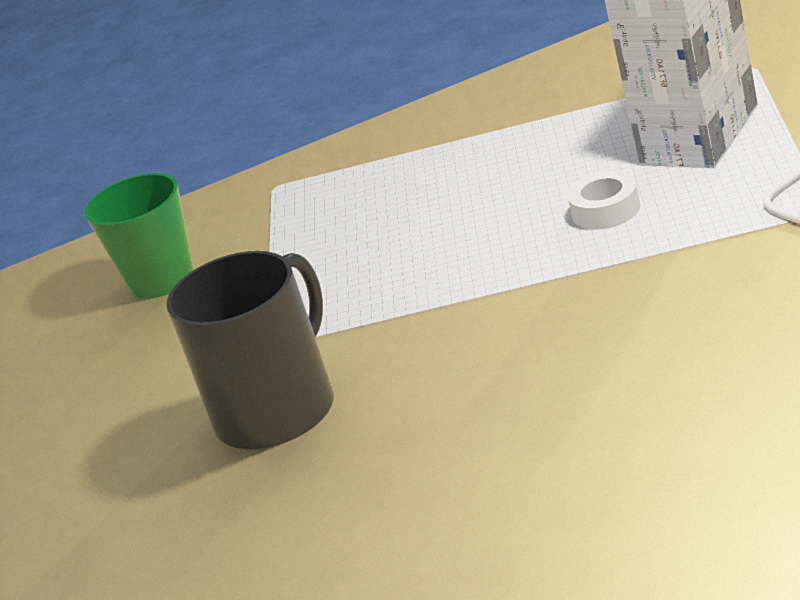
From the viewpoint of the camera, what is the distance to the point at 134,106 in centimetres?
348.9

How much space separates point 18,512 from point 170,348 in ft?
0.624

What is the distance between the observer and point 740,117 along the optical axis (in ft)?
4.706

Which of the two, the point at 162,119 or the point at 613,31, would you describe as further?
the point at 162,119

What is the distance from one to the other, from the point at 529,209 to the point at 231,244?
251mm

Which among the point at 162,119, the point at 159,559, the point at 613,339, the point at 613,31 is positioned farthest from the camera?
the point at 162,119

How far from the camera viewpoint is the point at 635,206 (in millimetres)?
1369

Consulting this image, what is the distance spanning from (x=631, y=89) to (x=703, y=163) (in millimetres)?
79

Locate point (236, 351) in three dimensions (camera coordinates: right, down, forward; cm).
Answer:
(-10.7, 3.4, 120.2)

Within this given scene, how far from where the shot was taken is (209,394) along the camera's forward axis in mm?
1234

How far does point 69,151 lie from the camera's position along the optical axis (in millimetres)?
3393

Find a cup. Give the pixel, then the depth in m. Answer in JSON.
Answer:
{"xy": [146, 238], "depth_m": 1.418}

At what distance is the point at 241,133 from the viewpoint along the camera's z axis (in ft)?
10.724

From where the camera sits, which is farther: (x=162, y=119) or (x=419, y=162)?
(x=162, y=119)

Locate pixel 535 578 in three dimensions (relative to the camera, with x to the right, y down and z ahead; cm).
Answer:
(7.8, 16.1, 106.5)

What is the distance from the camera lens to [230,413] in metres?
1.233

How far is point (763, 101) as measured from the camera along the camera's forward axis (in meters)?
1.467

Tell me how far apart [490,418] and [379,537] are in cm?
12.4
